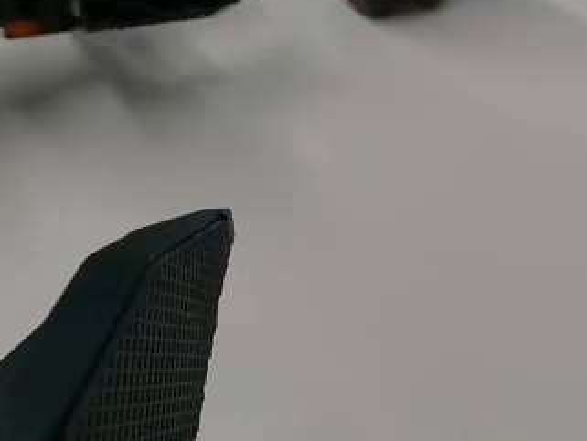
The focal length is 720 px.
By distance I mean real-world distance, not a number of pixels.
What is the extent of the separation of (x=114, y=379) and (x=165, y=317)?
1.3 centimetres

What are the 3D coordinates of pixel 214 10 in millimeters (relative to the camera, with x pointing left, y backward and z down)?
(33, -308, -90)

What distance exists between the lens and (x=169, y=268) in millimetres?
83

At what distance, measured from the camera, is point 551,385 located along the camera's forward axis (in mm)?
206

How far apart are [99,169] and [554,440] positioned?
19.9cm

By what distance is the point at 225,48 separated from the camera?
1.133 feet

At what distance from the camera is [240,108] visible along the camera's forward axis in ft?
1.033

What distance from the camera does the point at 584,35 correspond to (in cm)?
32.7

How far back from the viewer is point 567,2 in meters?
0.350

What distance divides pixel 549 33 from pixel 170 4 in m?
0.178

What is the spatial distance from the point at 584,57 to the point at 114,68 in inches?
8.64

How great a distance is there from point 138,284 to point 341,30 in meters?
0.294

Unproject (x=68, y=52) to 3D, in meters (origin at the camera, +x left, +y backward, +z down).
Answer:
(0.106, -0.357, -0.081)

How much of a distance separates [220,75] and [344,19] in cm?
7.3

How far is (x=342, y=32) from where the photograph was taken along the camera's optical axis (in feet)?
1.144

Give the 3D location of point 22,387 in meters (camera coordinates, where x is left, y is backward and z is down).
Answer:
(0.023, -0.066, 0.014)

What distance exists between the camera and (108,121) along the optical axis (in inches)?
12.53

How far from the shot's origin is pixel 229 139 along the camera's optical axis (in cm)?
30.2
